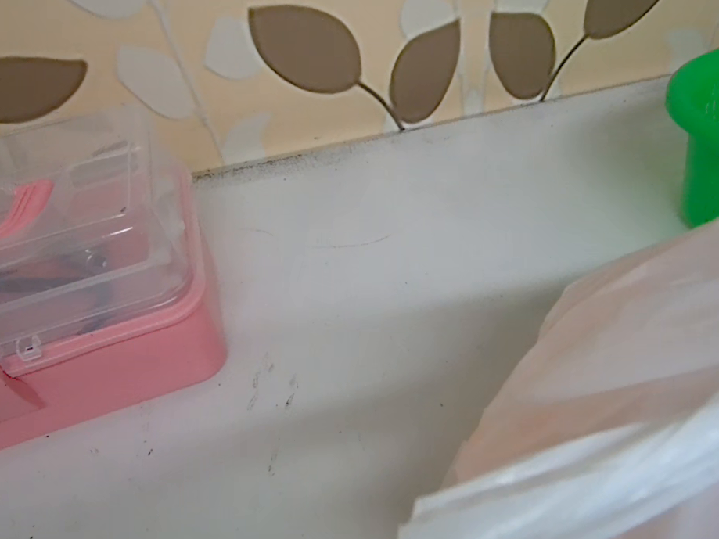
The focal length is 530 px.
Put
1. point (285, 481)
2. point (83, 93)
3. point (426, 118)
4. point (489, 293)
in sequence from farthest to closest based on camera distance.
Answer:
point (426, 118) > point (83, 93) > point (489, 293) > point (285, 481)

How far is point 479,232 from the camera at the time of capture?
0.422 metres

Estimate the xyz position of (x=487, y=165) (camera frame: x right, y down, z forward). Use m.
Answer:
(0.118, -0.089, 0.483)

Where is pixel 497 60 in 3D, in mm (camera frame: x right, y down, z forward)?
(143, -199, 540)

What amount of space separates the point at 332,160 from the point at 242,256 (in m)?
0.138

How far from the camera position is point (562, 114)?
530 millimetres

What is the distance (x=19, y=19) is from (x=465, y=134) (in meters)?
0.393

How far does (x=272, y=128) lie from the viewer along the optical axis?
1.779 feet

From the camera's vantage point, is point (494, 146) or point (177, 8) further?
point (494, 146)

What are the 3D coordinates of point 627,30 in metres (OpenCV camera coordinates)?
(0.281, -0.233, 0.547)

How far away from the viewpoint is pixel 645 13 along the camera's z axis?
1.768 feet

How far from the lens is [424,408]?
1.039ft

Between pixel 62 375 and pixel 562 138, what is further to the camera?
pixel 562 138

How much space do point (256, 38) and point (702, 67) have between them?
0.361m

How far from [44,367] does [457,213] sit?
1.017ft

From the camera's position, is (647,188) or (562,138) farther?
(562,138)

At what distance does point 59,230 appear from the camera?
28.0 centimetres

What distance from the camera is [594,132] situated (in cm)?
50.1

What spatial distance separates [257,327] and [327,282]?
62 millimetres

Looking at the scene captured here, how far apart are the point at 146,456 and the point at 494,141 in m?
0.393

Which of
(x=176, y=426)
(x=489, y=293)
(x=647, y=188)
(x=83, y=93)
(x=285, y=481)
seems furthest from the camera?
(x=83, y=93)

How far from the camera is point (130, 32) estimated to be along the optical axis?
0.467 meters

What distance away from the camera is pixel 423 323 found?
36.3 centimetres
